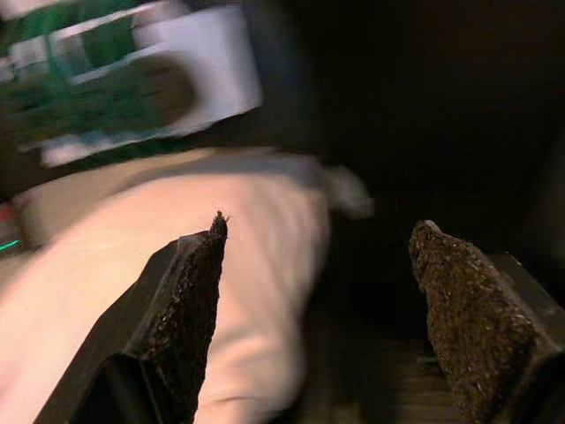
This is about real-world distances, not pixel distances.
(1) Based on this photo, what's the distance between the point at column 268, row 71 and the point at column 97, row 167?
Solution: 231 mm
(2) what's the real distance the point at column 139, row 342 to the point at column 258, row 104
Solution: 339 mm
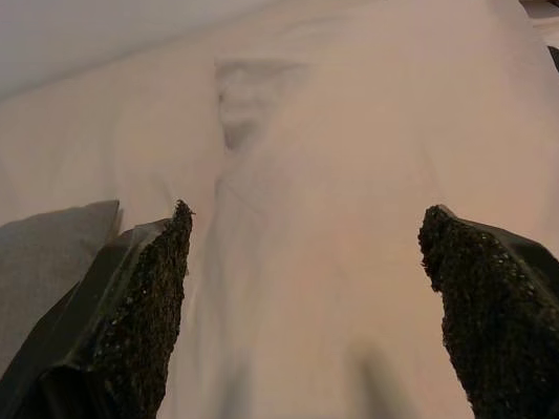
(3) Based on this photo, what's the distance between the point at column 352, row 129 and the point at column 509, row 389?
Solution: 246 mm
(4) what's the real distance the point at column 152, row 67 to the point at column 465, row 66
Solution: 636 mm
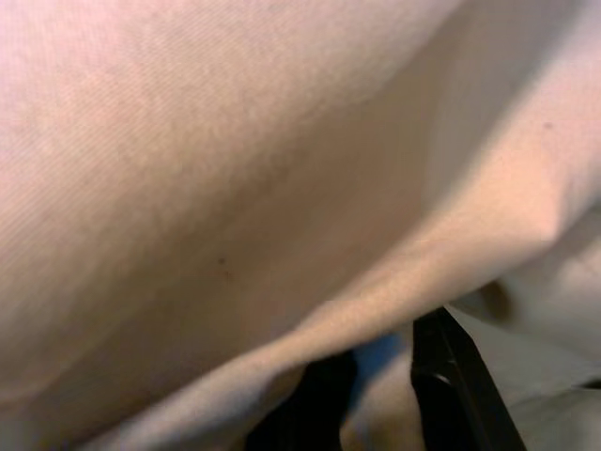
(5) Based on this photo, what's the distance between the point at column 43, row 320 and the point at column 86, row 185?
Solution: 33 mm
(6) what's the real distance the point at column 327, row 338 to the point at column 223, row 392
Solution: 19 mm
